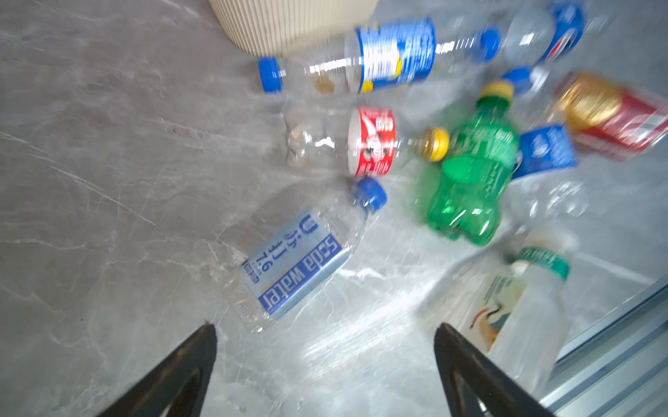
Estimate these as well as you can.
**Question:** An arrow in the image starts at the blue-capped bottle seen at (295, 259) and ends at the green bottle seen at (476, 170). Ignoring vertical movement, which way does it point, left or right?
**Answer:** Right.

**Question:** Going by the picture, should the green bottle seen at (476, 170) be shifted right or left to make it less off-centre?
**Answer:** Left.

